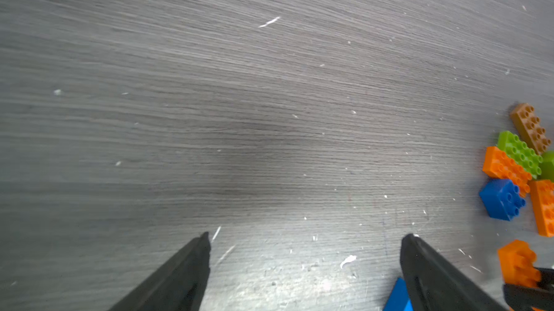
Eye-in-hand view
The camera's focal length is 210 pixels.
Input: sideways and vertical correction to aim the gripper at the loose blue square at (397, 303)? Give it in centimeters.
Output: Right 8.4 centimeters and down 11.6 centimeters
